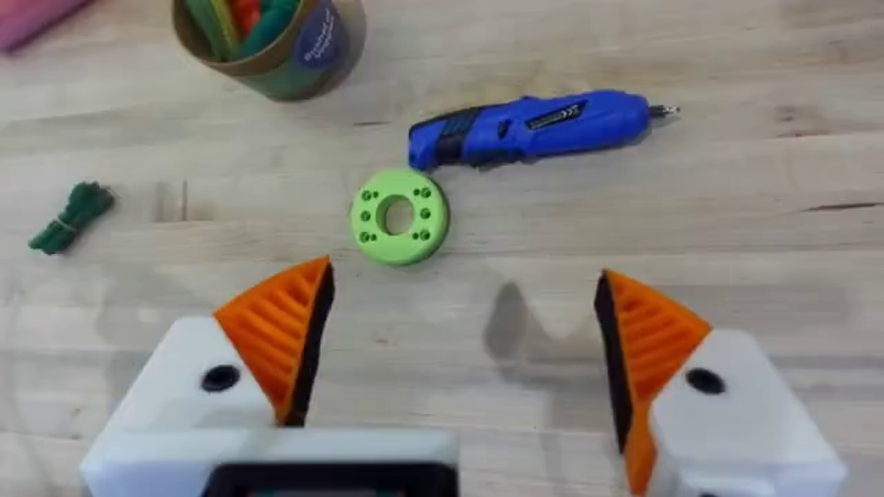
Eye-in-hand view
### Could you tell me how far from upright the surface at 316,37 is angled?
Approximately 5 degrees.

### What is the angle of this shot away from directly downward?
Approximately 17 degrees.

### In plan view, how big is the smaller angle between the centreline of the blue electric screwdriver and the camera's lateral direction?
Approximately 3 degrees.

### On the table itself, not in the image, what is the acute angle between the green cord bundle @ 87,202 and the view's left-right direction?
Approximately 49 degrees.

